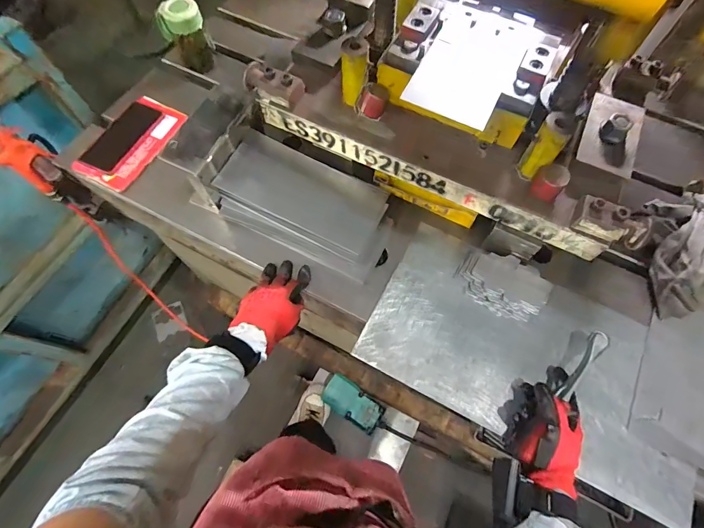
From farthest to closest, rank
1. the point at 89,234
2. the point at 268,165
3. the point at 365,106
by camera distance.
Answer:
the point at 89,234 → the point at 268,165 → the point at 365,106

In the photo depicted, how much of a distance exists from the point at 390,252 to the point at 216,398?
0.348 m

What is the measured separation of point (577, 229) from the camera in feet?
1.656

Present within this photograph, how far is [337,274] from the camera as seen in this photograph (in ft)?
2.059

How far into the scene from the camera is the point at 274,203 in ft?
2.103

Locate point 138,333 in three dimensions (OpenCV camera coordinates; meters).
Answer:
(-0.877, 0.281, 1.622)

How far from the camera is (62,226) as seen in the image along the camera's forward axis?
44.97 inches

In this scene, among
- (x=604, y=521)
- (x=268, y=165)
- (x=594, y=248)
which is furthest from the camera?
(x=604, y=521)

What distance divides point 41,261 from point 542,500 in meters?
1.335

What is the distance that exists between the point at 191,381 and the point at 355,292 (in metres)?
0.277

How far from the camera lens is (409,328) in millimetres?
596

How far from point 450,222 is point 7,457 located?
1.637 metres

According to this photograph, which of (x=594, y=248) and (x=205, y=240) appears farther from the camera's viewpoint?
(x=205, y=240)

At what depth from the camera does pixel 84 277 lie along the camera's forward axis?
125.7 cm

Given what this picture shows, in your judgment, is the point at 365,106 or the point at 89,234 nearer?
the point at 365,106

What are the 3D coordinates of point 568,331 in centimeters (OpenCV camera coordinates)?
(34.9, 10.7, 58.8)

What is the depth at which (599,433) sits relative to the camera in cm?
53.8

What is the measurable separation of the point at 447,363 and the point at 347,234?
0.264 metres

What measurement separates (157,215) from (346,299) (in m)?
0.374

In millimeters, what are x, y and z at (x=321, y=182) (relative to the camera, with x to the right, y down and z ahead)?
(-52, -144, 658)

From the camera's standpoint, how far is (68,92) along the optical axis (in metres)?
0.963

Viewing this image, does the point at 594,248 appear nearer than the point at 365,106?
Yes

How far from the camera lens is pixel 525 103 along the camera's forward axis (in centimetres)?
49.8
